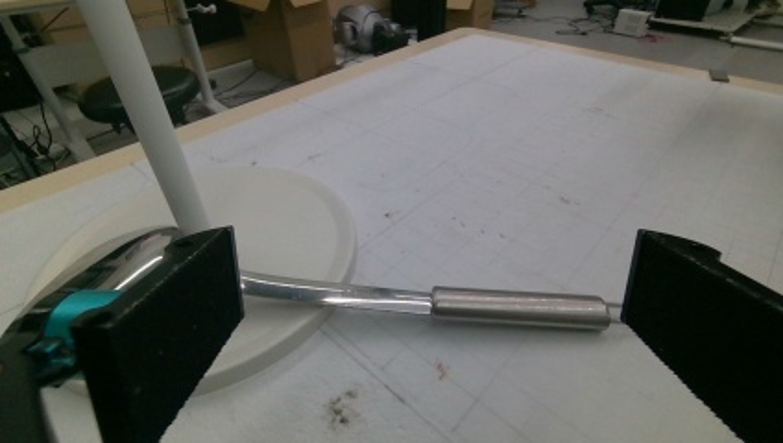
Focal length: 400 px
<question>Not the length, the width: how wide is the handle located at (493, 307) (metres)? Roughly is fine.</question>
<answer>around 0.02 metres</answer>
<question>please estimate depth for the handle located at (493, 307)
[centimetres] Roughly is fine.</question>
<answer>around 23 centimetres</answer>
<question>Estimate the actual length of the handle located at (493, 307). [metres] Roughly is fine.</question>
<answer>around 0.10 metres</answer>
